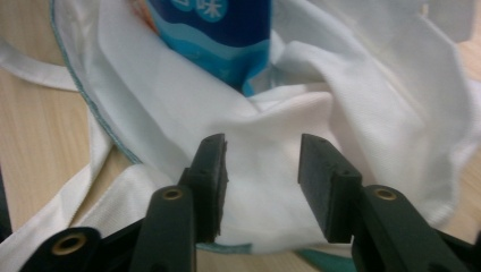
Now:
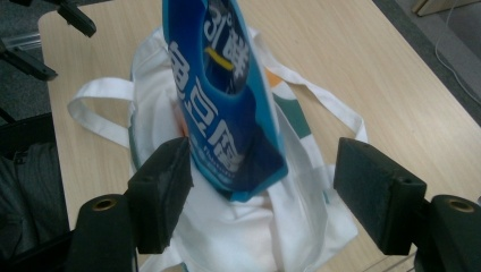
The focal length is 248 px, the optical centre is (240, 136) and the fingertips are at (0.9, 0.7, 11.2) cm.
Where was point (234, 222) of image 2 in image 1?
[257, 117]
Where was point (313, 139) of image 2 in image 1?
out of view
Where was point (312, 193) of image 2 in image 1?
[397, 38]
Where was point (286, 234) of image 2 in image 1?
[368, 119]
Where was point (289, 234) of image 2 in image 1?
[376, 118]
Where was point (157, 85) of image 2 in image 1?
out of view
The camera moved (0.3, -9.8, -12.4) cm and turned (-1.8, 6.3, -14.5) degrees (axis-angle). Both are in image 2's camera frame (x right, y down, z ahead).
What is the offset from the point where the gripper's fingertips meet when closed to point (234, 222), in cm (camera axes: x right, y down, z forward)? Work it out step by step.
Same point in image 1: (257, 117)
Lens distortion: small
Corrected for the turn = (257, 117) rotated by (1.8, -6.3, 14.5) degrees = (235, 111)
Parallax in y = 111 - 222 = -111 px
Pixels from centre = 111 - 136 = -25 px
Depth = (focal length · move down - pixels from centre · move ahead) / parallax = (248 · (-9.8) - (-25) · (-12.4)) / (-111) = (-2430.4 - 310) / (-111) = -2740.4 / (-111) = 24.7 cm
Right of the camera = (x - centre x) · depth / focal length = (234 - 240) · 24.7 / 248 = -0.6 cm
Down from the camera = (y - centre y) · depth / focal length = (222 - 136) · 24.7 / 248 = 8.6 cm
Offset = (right, down, depth) - fingertips = (-0.6, 8.6, 24.7) - (0.9, 0.7, 11.2) = (-1.5, 7.9, 13.5) cm
Between the fingers? no
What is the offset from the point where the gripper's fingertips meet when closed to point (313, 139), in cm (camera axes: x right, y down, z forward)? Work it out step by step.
Same point in image 1: out of view, so can't triangulate
Depth ≈ 32.2 cm
Right of the camera ≈ 9.6 cm
Down from the camera ≈ 0.5 cm
Offset = (right, down, depth) - fingertips = (9.6, 0.5, 32.2) - (0.9, 0.7, 11.2) = (8.7, -0.2, 21.0) cm
Between the fingers? no
